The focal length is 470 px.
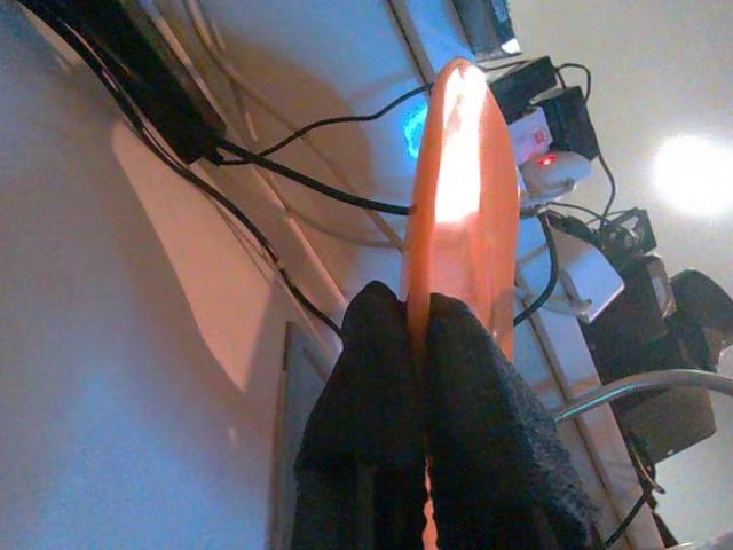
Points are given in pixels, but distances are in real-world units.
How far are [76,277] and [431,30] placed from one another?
0.308 meters

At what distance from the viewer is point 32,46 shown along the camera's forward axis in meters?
0.229

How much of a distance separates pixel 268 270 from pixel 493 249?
0.787ft

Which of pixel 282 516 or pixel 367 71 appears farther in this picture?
pixel 367 71

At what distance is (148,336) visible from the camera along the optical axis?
0.205 m

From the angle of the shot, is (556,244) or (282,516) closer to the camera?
(282,516)

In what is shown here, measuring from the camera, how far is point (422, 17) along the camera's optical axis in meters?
0.349

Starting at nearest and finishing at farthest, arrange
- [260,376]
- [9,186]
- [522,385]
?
[522,385] → [9,186] → [260,376]

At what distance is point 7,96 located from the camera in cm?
19.5

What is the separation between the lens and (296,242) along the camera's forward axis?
0.431m

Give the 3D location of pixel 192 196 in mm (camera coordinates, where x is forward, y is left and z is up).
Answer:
(324, 123, 61)

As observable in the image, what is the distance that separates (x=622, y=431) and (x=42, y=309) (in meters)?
0.590

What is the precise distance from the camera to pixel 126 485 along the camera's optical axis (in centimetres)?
15.4

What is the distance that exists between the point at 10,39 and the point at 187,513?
229 mm

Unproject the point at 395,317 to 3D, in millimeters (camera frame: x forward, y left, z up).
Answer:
(81, -5, -6)

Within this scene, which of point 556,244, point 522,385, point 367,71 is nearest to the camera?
point 522,385

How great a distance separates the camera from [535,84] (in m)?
0.450

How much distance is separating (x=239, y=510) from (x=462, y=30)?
1.175 feet

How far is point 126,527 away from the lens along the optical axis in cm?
14.6

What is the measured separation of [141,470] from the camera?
0.163 m

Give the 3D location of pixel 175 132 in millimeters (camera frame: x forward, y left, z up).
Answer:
(322, 135, 106)

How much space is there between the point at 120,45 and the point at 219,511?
10.97 inches

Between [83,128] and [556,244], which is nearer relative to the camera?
[83,128]
